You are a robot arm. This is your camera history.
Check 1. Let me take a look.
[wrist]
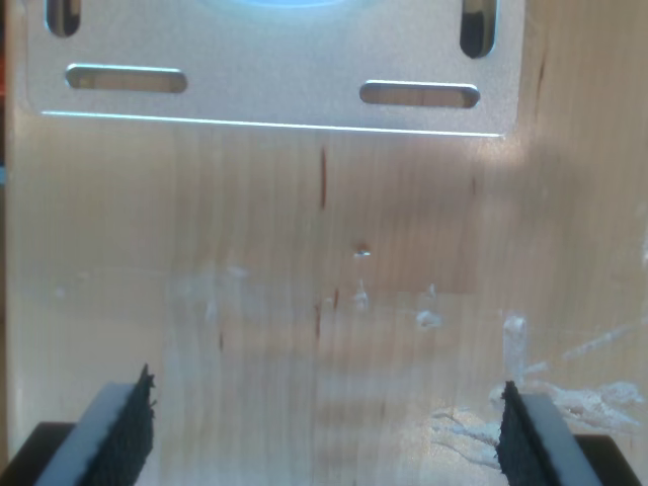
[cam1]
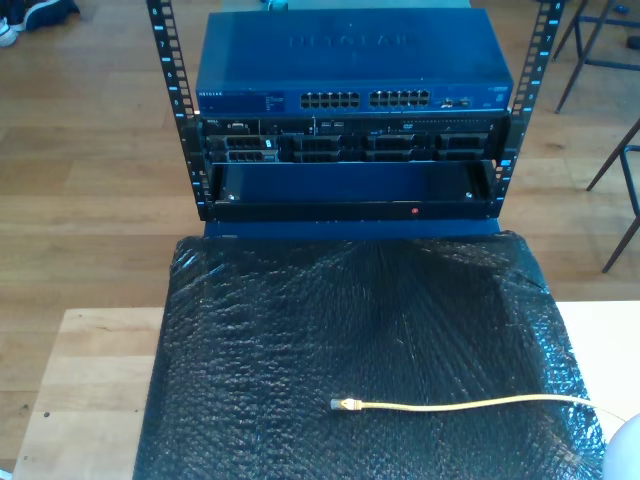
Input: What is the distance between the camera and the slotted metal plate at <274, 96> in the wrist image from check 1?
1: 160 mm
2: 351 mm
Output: 1
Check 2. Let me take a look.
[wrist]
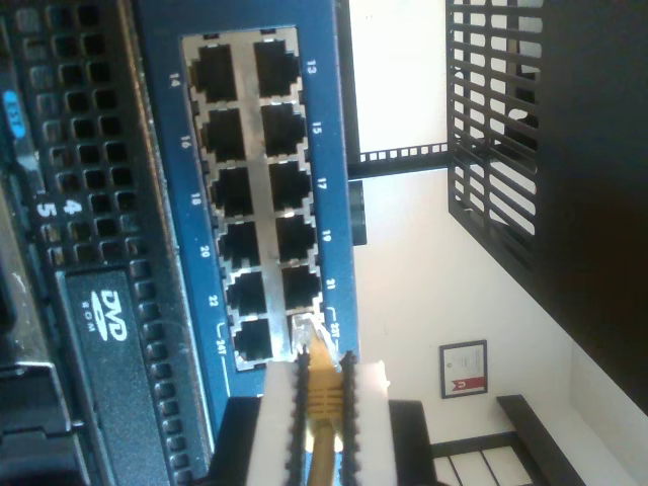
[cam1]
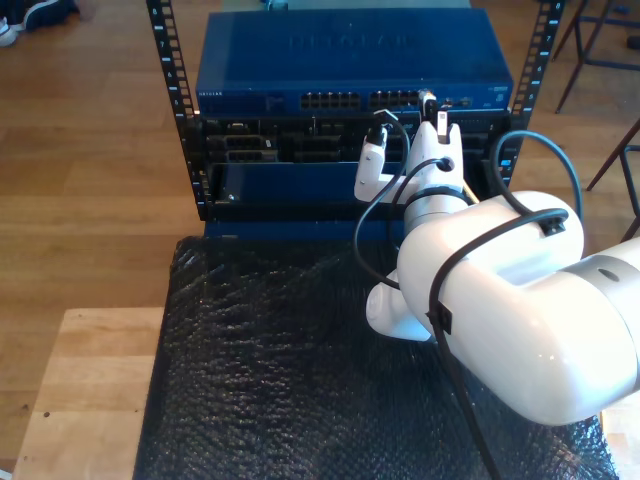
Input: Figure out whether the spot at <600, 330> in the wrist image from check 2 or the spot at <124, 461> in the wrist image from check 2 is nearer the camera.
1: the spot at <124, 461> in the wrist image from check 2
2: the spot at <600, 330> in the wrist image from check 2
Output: 1
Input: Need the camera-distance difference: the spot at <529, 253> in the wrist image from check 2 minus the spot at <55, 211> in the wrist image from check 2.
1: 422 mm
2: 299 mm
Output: 2
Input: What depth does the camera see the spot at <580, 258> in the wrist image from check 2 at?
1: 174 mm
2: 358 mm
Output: 2
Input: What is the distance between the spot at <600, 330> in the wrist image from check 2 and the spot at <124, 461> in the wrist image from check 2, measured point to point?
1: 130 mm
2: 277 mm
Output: 2
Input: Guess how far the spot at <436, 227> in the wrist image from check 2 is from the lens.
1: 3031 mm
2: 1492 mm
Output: 1
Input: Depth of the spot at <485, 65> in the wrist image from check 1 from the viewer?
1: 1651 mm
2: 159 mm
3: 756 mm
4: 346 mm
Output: 2
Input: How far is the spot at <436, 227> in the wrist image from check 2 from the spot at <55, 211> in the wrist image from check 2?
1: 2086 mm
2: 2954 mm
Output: 2
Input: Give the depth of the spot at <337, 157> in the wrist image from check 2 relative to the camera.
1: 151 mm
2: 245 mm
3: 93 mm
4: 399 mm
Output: 1
